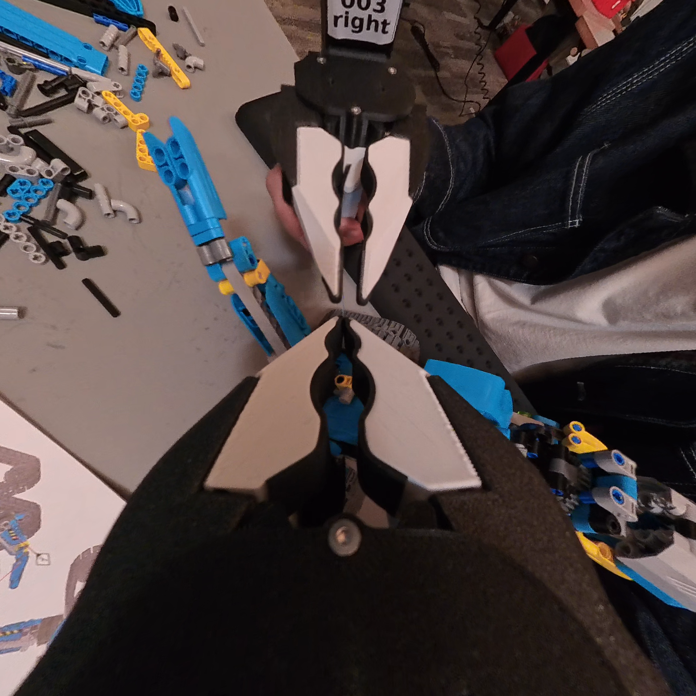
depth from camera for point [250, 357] 9.8 inches
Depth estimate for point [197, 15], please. 12.1 inches
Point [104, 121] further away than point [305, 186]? yes
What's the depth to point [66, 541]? 6.5 inches
